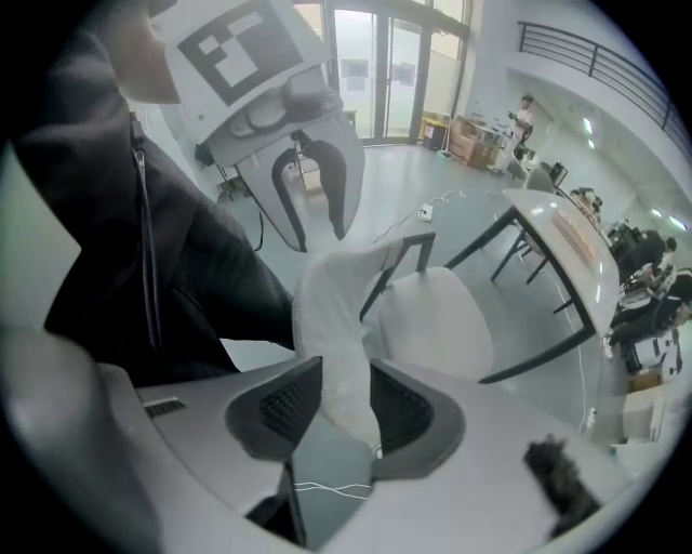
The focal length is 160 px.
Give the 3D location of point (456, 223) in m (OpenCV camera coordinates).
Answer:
(1.087, -0.535, 1.401)

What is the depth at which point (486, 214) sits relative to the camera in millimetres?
1489

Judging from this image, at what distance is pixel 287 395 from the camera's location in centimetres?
6.4

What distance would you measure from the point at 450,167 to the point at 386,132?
4.199 ft

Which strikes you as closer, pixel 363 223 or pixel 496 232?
pixel 496 232

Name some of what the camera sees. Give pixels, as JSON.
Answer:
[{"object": "backrest", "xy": [335, 307]}]

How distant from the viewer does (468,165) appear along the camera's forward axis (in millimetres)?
2258

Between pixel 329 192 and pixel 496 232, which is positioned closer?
pixel 329 192

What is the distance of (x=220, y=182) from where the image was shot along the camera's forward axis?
183.7 centimetres

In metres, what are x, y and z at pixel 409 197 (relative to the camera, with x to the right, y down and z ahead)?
(0.674, -0.874, 1.616)

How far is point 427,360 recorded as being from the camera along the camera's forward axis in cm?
47.3

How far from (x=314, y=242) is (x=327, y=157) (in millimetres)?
1250

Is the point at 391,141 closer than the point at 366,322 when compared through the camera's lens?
No

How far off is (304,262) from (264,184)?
117.1 centimetres

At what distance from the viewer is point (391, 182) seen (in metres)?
1.78

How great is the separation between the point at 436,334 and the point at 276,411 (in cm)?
57.9

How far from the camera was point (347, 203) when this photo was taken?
141mm

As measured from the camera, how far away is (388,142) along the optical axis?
244.7cm
